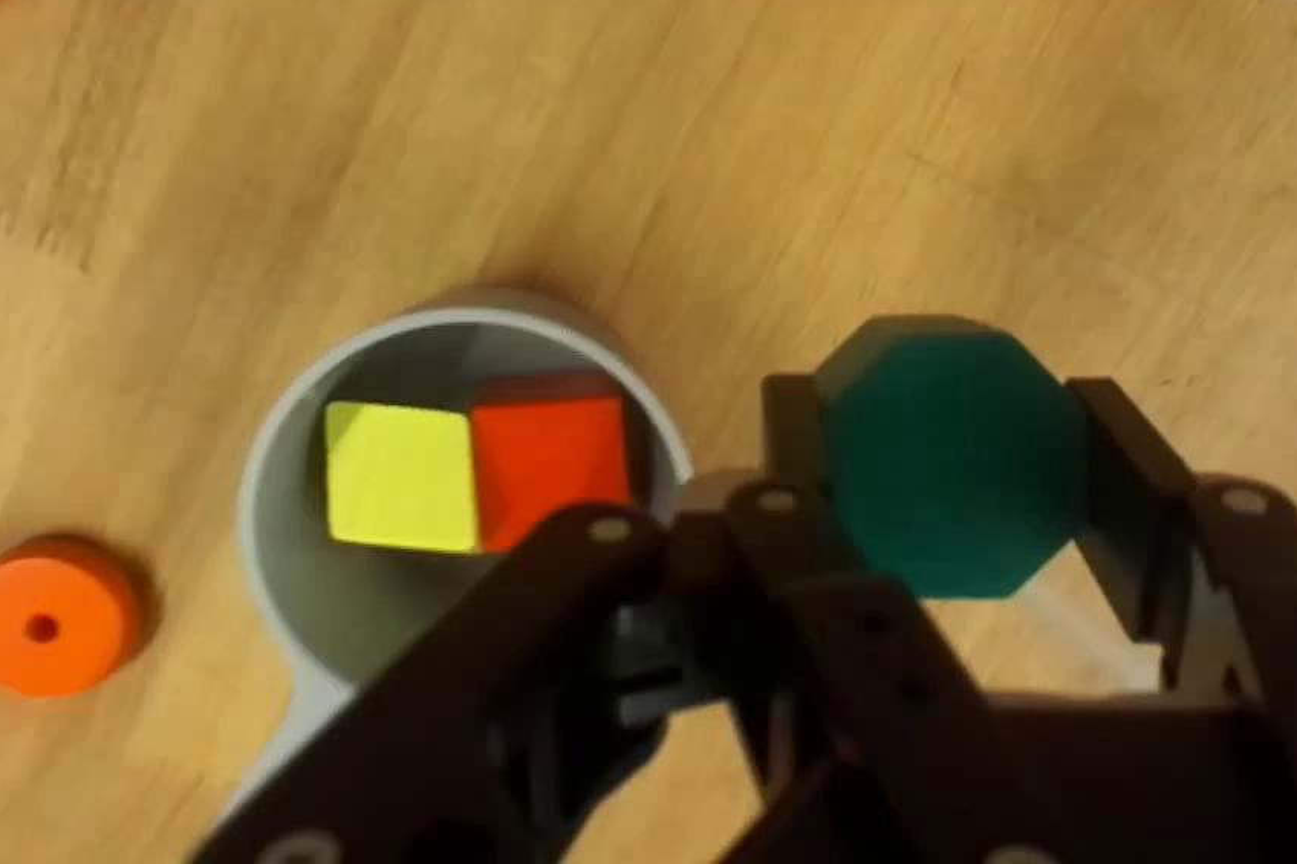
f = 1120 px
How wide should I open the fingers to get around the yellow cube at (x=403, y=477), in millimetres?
30 mm.

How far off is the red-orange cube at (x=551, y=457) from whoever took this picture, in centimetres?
23.7 cm.

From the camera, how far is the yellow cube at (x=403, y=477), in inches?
9.1 in.

